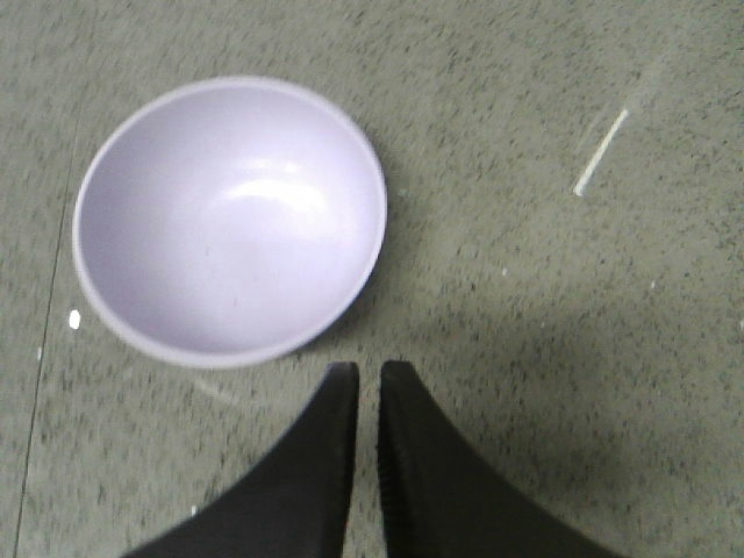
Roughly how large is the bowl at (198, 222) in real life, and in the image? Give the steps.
True span ≈ 13.3 cm
Edge pixels: (73, 222), (385, 222)
Span in pixels = 385 − 73 = 312 px
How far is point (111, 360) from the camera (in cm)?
28.3
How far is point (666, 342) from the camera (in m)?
0.293
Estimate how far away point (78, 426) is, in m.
0.272
